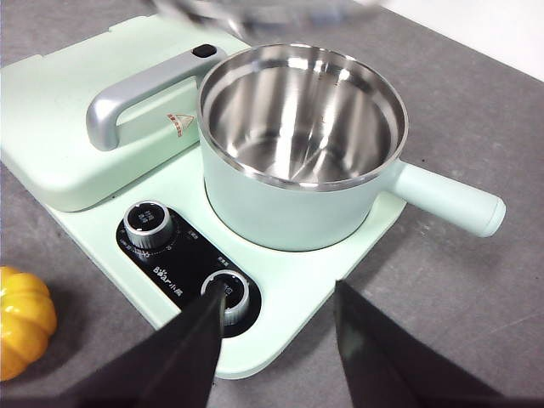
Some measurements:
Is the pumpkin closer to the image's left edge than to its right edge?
Yes
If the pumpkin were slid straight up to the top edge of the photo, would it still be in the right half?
No
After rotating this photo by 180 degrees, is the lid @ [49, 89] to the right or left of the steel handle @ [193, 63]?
Right
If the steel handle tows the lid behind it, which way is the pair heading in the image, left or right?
Right
